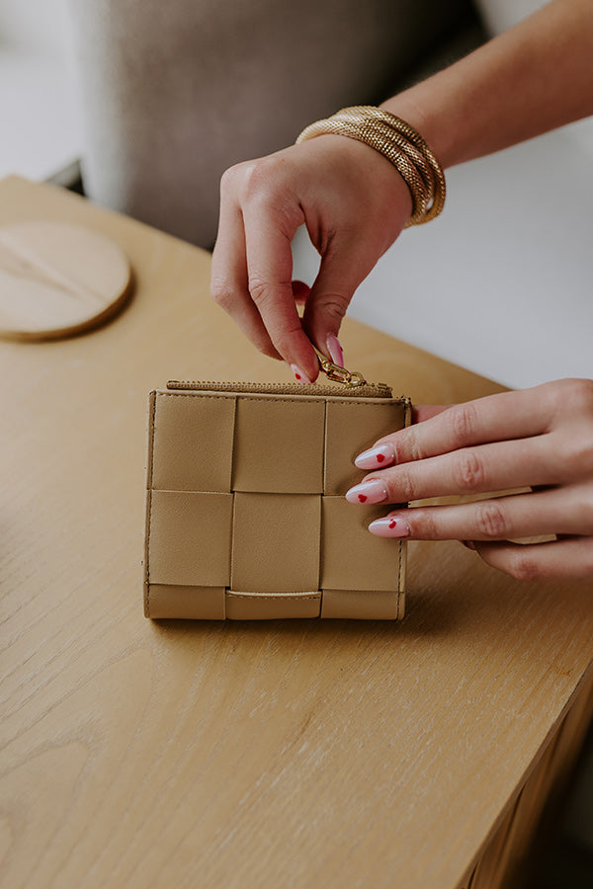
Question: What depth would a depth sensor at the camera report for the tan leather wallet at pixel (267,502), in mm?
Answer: 482 mm

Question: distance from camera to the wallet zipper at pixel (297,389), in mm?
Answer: 482 mm

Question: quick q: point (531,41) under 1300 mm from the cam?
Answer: yep

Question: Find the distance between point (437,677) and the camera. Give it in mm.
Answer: 489 mm

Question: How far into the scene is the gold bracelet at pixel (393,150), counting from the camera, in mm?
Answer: 595 mm

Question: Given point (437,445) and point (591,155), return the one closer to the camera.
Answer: point (437,445)

